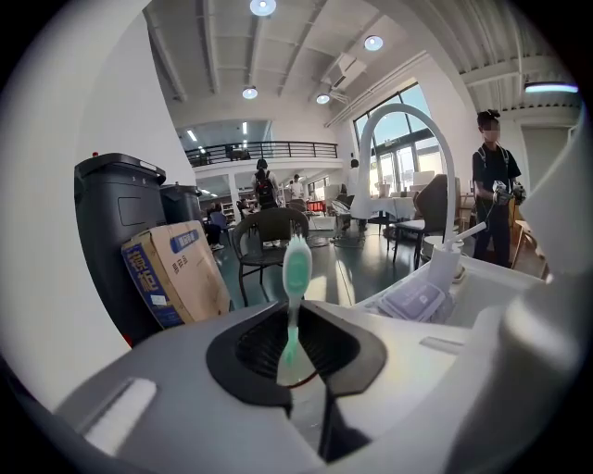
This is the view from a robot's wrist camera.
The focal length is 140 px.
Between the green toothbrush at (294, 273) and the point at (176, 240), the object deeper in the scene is the point at (176, 240).
